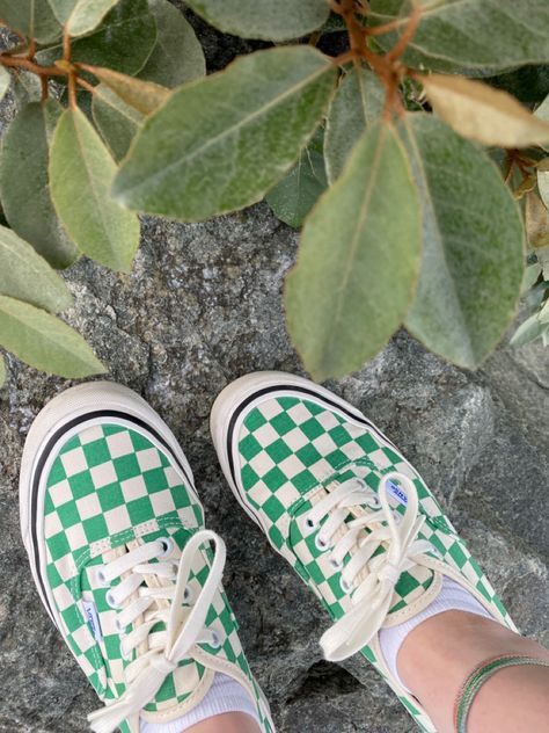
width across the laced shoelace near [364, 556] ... 5 centimeters
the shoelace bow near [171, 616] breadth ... 6 centimeters
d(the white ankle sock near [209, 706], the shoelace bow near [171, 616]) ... 5 centimeters
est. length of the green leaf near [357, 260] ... 8 centimeters
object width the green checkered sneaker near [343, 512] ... 8 centimeters
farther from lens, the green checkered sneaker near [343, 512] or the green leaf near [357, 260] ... the green checkered sneaker
